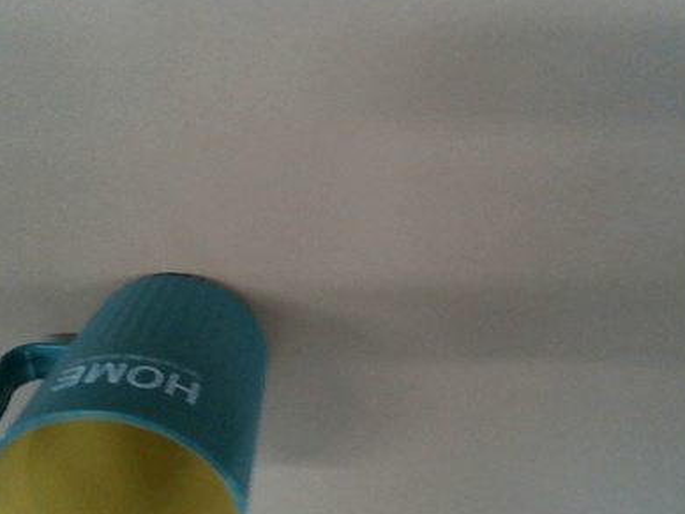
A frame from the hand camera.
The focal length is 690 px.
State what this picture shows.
A teal mug with a yellow inside and the word HOME on it appears upside down at the lower left against a plain pale surface.

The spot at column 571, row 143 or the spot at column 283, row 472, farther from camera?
spot at column 283, row 472

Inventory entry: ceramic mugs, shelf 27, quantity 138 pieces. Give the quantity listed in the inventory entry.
138 pieces

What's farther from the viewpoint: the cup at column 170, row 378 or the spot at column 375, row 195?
spot at column 375, row 195

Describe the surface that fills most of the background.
A plain, pale grey-beige surface

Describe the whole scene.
A teal mug with a yellow interior is in the lower left corner, partly cut off by the edge of the photo, with its handle on the left and the word HOME upside down on its side. The rest of the view is a plain, pale surface with soft shadows, and nothing else stands out.

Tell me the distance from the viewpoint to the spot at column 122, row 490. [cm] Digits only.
25.9

